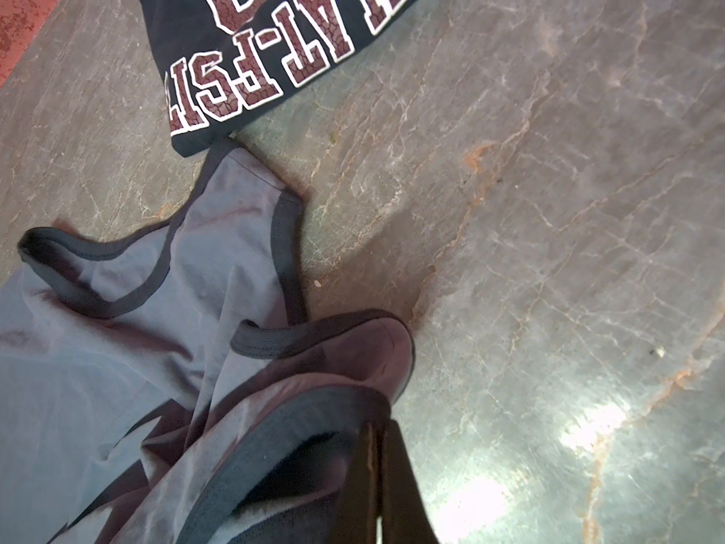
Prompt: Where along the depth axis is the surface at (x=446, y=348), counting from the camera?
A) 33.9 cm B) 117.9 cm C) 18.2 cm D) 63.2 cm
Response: C

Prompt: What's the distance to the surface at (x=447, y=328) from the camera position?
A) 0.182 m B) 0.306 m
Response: A

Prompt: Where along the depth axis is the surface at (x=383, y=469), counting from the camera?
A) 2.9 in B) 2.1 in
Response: A

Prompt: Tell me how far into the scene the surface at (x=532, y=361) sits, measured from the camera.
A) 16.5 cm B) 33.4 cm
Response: A

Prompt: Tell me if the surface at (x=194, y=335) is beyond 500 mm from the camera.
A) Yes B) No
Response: B

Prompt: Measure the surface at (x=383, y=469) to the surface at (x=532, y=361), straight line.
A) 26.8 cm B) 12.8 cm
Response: B

